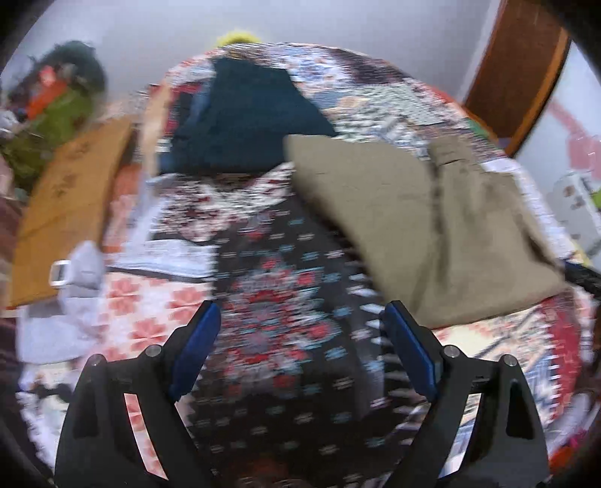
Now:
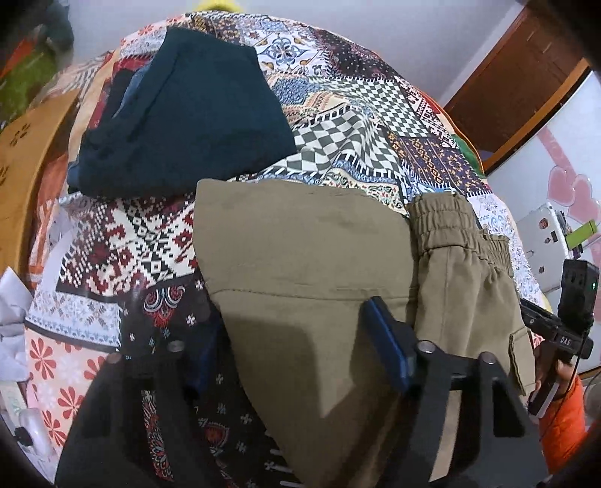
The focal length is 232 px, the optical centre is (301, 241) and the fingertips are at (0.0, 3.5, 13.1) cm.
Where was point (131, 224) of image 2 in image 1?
[220, 194]
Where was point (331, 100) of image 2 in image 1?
[356, 100]
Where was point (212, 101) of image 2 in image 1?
[266, 109]
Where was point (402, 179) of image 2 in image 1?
[419, 146]
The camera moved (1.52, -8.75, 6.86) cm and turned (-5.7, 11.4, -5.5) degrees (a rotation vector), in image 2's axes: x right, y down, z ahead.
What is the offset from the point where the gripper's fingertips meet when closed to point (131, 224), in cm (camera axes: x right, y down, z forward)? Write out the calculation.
Same point in image 1: (220, 194)
Lens distortion: noticeable, but triangulation still works here
Without the rotation = (220, 194) rotated by (5.7, -11.4, 5.5) degrees = (167, 152)
Disparity in y = 152 - 224 = -72 px
Pixels from centre = 152 - 241 = -89 px
Depth = (focal length * move down - pixels from centre * move ahead) / disparity = (232 * (-8.75) - (-89) * 6.86) / (-72) = (-2030 - (-610.54)) / (-72) = -1419.46 / (-72) = 19.7 cm
Right of the camera: about -18.2 cm
Down from the camera: about -1.9 cm
Offset = (right, down, depth) - fingertips = (-18.2, -1.9, 19.7) - (0.0, 3.5, 13.1) = (-18.2, -5.4, 6.6) cm
Between the fingers? no
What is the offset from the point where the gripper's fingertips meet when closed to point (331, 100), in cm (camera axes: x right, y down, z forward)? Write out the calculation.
Same point in image 1: (356, 100)
Lens distortion: too large to triangulate
Estimated depth: about 27.0 cm
Right of the camera: about 4.0 cm
Down from the camera: about -19.2 cm
Offset = (right, down, depth) - fingertips = (4.0, -19.2, 27.0) - (0.0, 3.5, 13.1) = (4.0, -22.7, 13.9) cm
Between the fingers? no
